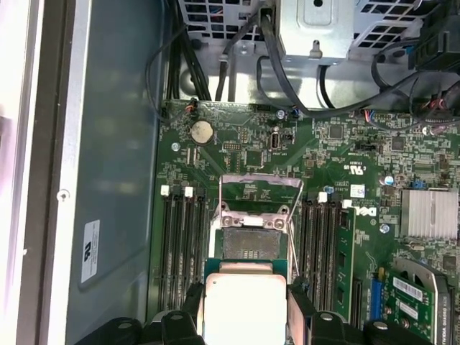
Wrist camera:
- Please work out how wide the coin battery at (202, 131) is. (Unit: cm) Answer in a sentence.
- For the coin battery at (202, 131), the width is 2.0 cm.
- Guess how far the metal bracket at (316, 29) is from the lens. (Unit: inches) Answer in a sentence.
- The depth of the metal bracket at (316, 29) is 7.2 in.
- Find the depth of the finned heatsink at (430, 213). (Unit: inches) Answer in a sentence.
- The distance between the lens and the finned heatsink at (430, 213) is 9.8 in.
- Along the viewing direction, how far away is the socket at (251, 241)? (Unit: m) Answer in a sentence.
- The range from the camera to the socket at (251, 241) is 0.256 m.
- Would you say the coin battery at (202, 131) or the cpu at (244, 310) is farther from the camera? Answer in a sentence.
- From the camera's viewpoint, the farther of the coin battery at (202, 131) and the cpu at (244, 310) is the coin battery.
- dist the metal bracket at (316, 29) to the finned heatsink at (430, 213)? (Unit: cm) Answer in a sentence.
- A straight line from the metal bracket at (316, 29) to the finned heatsink at (430, 213) would be 18.7 cm long.
